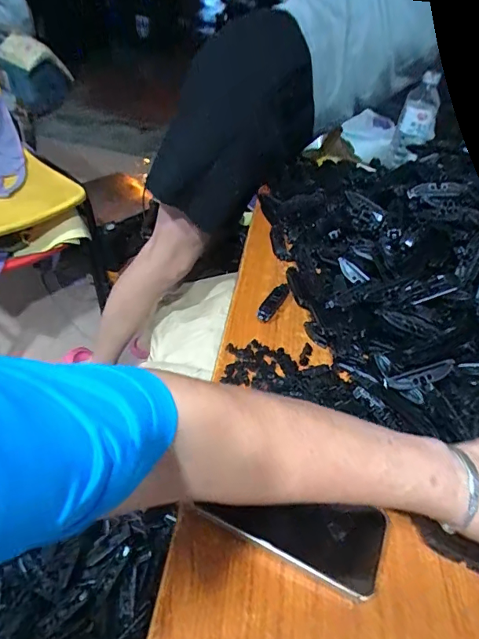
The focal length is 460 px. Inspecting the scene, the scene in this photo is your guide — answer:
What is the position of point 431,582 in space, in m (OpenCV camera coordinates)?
(0.159, 0.217, 0.381)

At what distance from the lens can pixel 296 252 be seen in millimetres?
726

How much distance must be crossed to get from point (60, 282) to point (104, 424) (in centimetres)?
134.5

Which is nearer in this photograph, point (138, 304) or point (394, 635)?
point (394, 635)

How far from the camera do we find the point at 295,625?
0.342 meters

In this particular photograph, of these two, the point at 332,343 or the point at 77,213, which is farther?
the point at 77,213

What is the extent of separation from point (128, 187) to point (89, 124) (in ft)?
3.345

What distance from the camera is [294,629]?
340 mm

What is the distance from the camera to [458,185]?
0.659 metres

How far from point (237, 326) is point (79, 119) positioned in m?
2.255

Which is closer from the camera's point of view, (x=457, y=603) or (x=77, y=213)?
(x=457, y=603)

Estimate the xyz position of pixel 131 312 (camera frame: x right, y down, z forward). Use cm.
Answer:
(-22.7, -1.4, 96.6)

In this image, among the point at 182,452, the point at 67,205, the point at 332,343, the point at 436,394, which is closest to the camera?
the point at 182,452

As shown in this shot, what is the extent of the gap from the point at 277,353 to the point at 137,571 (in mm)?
388

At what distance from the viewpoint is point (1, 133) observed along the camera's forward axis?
1215 mm

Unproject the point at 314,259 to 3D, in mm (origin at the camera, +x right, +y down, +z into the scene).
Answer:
(113, -91, 694)

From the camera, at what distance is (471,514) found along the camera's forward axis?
338 mm

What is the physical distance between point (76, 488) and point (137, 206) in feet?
5.312

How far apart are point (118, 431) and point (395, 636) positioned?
284 mm

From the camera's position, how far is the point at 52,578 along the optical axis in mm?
637

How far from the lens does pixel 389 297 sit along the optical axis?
572 mm

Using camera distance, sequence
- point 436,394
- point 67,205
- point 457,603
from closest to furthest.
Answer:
point 457,603 < point 436,394 < point 67,205

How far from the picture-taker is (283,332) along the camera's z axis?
0.593 m
